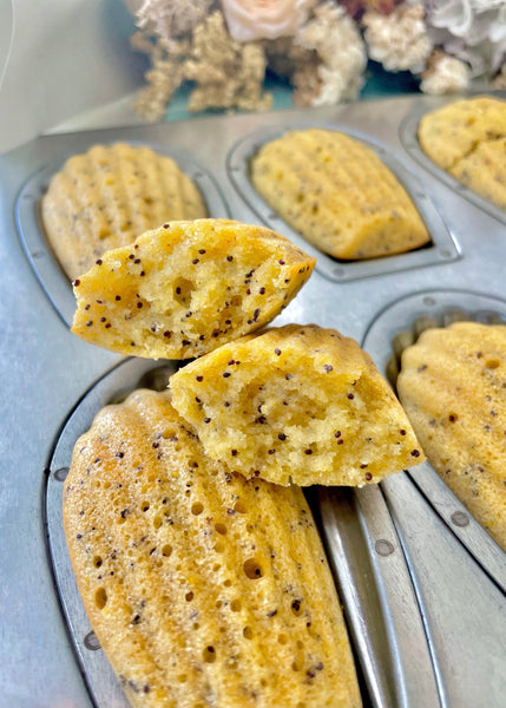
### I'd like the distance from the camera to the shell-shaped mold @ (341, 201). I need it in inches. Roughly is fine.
8in

